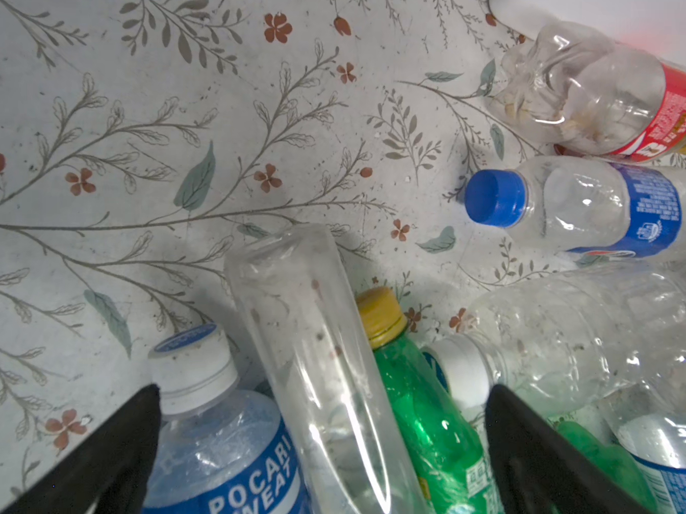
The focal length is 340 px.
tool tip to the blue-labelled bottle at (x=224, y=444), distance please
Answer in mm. I'd put it at 54 millimeters.
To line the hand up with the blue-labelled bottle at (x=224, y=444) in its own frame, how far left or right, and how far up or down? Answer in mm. Move 34 millimeters left and 39 millimeters down.
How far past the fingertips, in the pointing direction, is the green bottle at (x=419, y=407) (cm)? Roughly 3.4 centimeters ahead of the tips.
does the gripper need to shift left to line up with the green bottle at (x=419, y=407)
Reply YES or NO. NO
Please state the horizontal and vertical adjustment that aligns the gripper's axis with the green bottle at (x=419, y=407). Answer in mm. Move the gripper 43 millimeters right and 49 millimeters down.
